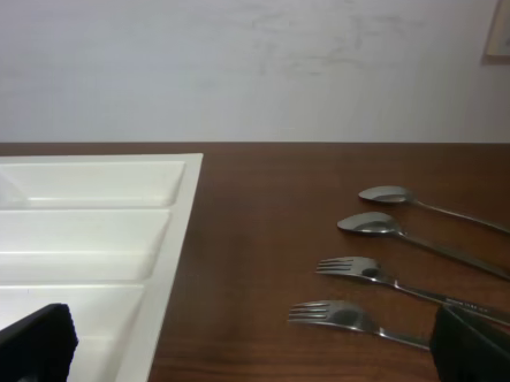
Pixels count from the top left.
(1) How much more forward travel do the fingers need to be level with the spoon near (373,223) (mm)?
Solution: 279 mm
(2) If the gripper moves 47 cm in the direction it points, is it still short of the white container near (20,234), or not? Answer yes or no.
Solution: no
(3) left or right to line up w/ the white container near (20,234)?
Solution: left
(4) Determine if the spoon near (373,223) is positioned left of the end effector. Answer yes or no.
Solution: no
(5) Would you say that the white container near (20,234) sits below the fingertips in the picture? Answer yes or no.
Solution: no
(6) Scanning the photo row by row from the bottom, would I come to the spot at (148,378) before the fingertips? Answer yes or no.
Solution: yes
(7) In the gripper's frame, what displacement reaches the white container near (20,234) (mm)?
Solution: 236 mm left, then 131 mm down, then 252 mm forward
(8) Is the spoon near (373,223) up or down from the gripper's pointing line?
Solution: down
